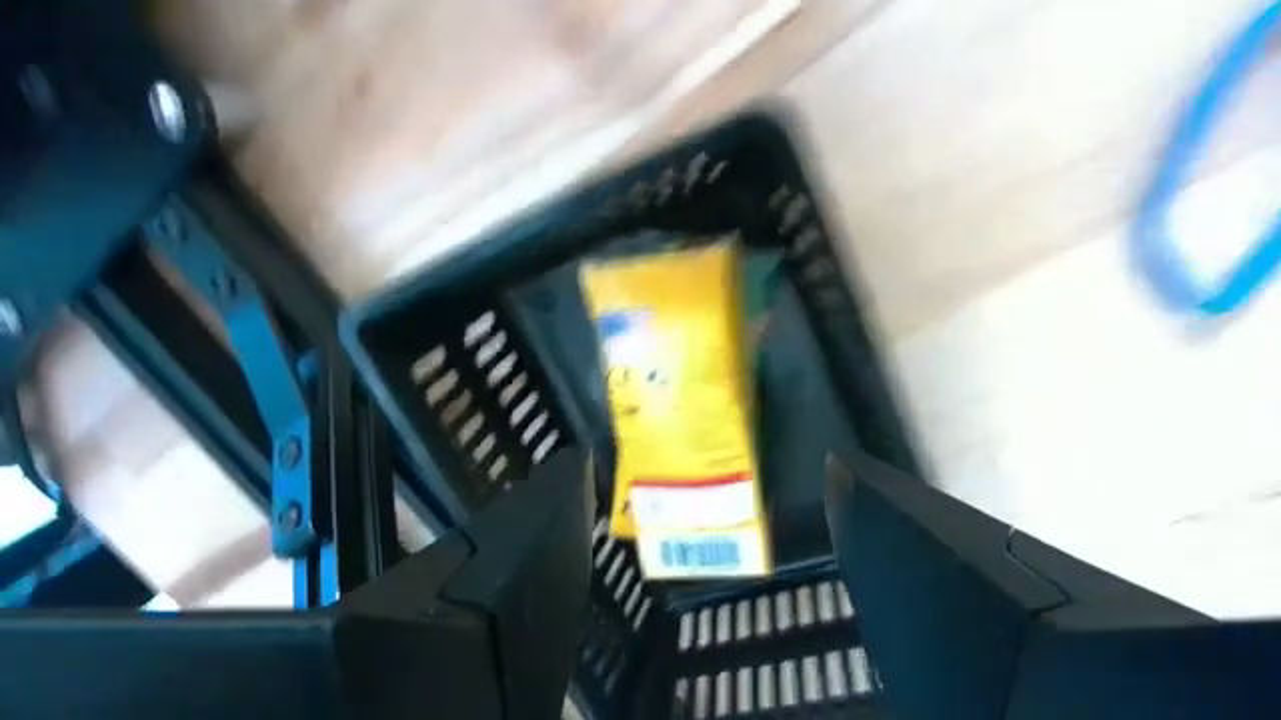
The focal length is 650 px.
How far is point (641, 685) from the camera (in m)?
0.21
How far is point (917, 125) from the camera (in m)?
0.16
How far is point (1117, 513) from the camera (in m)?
0.19
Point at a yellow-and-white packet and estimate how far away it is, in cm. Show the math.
Position in the image: (677, 401)
Edge pixels: (612, 423), (753, 406)
Span in pixels = √((753 − 612)² + (423 − 406)²) = 142 px
Physical span ≈ 3.8 cm
Depth = focal length × physical span / span in pixels = 650 × 3.8 / 142 = 17.4 cm
